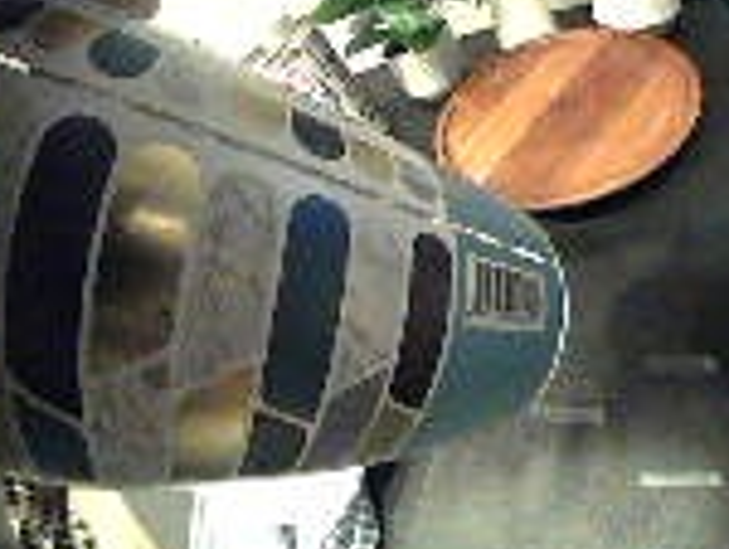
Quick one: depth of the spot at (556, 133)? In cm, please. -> 26.9 cm
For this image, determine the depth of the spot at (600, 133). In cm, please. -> 23.9 cm
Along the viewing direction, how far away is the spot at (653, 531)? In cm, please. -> 13.7 cm
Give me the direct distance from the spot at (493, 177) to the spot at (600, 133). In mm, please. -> 100 mm
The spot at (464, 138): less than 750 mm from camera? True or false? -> true
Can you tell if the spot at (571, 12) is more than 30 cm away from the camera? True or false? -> true
